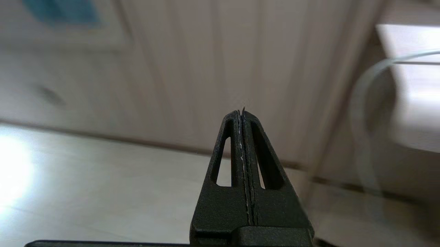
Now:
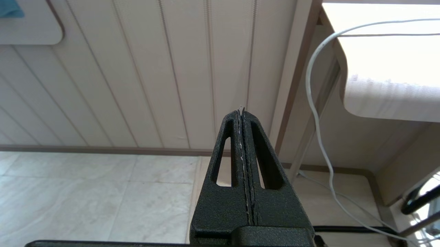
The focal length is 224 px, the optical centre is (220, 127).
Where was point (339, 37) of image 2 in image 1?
[398, 63]
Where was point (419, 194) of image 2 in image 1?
out of view
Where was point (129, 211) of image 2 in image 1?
[167, 204]
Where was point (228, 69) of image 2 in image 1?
[274, 80]
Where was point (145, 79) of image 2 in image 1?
[195, 84]
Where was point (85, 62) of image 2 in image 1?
[143, 66]
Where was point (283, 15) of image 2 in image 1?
[338, 30]
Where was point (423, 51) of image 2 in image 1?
out of view
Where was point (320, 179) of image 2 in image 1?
[362, 200]
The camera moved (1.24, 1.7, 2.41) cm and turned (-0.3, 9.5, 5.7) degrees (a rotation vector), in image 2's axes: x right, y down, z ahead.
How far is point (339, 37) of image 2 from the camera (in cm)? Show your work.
Same point in image 1: (398, 63)
Lens distortion: small
Without the rotation = (398, 63) rotated by (0.3, -9.5, -5.7) degrees = (338, 55)
Parallax in y = 55 - 37 = 18 px
Pixels from centre = 55 - 127 = -72 px
Depth = (focal length × move down - pixels from centre × move ahead) / parallax = (224 × 1.7 - (-72) × 2.41) / 18 = (380.8 - (-173.52)) / 18 = 554.32 / 18 = 30.8 cm
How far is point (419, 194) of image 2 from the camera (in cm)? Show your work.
Same point in image 1: out of view, so can't triangulate
Depth by eye ≈ 80.3 cm
